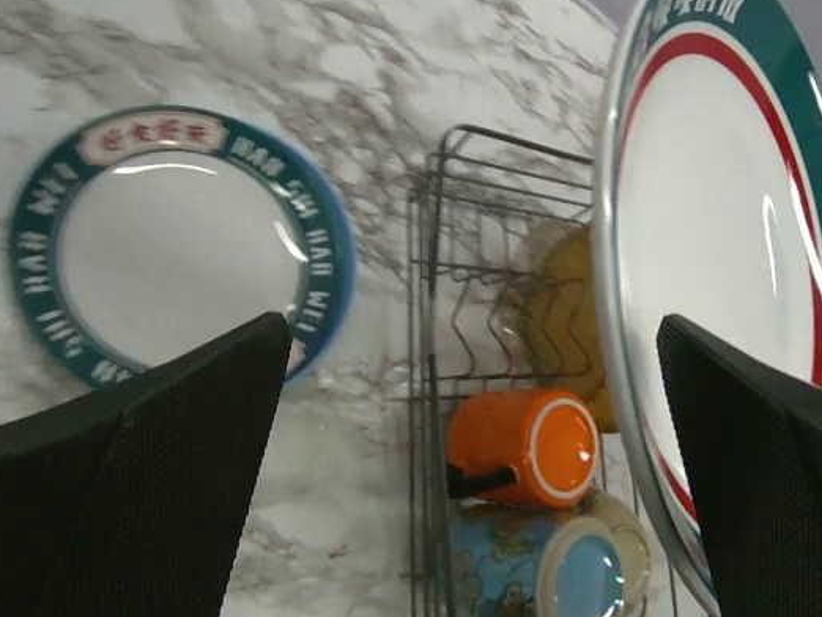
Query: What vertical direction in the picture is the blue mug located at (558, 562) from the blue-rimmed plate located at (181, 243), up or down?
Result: down
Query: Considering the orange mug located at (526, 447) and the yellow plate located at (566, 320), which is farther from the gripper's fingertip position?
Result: yellow plate
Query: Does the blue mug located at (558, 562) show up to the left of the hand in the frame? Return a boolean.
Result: false
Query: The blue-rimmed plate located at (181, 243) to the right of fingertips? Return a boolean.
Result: false
